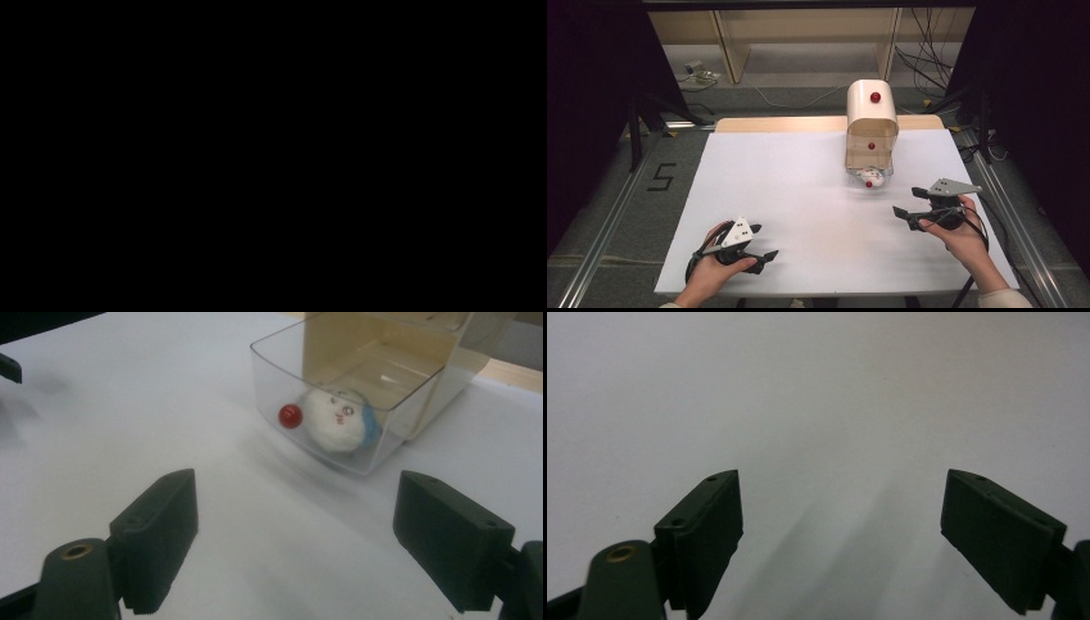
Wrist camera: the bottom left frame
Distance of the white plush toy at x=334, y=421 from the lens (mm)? 195
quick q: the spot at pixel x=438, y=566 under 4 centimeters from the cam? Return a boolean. false
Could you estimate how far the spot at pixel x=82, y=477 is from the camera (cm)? 24.1
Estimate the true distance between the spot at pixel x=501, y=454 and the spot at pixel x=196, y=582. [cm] 27.1
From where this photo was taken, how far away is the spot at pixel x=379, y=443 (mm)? 181
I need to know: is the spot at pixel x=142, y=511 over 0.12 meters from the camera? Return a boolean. false
